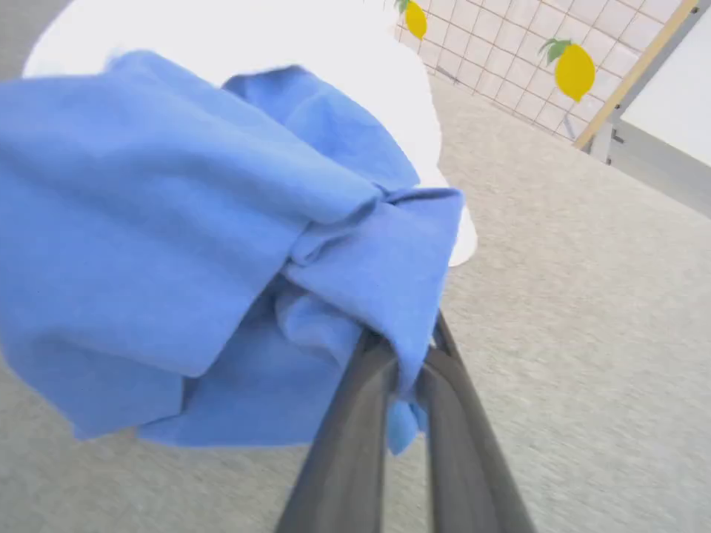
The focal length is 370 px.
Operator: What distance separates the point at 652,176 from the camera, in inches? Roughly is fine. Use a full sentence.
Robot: The depth of the point at 652,176 is 32 inches.
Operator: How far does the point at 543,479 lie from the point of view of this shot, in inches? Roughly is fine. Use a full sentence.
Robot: The point at 543,479 lies at roughly 6 inches from the camera.
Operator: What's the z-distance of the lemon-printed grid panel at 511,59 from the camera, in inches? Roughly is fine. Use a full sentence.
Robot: The depth at the lemon-printed grid panel at 511,59 is 27 inches.
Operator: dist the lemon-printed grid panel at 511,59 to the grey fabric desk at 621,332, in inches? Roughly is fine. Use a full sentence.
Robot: Going straight from the lemon-printed grid panel at 511,59 to the grey fabric desk at 621,332 covers 27 inches.
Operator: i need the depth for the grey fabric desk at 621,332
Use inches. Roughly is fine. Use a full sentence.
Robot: The range from the camera to the grey fabric desk at 621,332 is 8 inches.
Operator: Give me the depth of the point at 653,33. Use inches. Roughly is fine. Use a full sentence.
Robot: Along the camera's viewing axis, the point at 653,33 is 21 inches out.
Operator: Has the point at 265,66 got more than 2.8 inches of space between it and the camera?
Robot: yep
